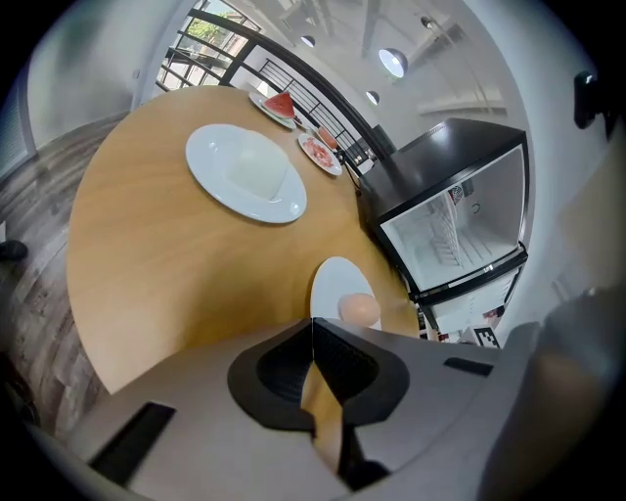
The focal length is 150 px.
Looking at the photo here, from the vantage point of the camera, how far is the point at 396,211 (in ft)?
0.976

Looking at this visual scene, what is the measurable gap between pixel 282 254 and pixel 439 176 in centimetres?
34.8

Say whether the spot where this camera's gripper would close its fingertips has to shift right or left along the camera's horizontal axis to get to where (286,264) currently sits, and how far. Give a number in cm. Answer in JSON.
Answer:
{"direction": "left", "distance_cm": 3.2}

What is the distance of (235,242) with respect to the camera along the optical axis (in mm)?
110

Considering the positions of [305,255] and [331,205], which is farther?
[331,205]

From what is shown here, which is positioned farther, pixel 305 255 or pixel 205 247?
pixel 305 255

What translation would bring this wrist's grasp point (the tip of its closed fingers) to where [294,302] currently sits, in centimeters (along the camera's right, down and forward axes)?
(-2.2, -0.3, 1.8)

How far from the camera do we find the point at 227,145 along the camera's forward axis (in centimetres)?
12.9

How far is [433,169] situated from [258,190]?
37.3 cm

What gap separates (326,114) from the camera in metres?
4.068

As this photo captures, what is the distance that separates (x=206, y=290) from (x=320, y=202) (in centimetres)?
22.1

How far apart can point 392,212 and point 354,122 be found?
2.503ft

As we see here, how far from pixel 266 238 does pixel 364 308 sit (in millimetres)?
122

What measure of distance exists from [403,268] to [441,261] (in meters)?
0.226

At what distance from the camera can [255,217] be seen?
124 millimetres

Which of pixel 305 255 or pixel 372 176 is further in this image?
pixel 372 176

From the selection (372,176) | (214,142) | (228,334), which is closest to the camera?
(228,334)

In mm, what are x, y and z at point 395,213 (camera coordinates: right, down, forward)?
(190, -76, 301)

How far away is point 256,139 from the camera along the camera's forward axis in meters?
0.121

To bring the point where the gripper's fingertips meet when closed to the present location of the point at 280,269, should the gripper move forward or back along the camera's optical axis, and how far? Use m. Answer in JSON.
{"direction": "forward", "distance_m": 0.022}

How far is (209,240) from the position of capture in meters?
0.095

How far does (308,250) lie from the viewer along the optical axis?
173mm

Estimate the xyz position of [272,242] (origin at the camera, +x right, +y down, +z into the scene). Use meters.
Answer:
(-0.037, -0.005, 0.138)

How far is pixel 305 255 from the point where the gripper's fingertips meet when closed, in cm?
7.2

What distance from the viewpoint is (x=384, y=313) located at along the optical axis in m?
0.272

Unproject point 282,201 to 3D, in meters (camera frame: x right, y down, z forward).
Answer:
(-0.032, -0.052, 0.161)

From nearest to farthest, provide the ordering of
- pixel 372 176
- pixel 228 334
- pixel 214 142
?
pixel 228 334, pixel 214 142, pixel 372 176
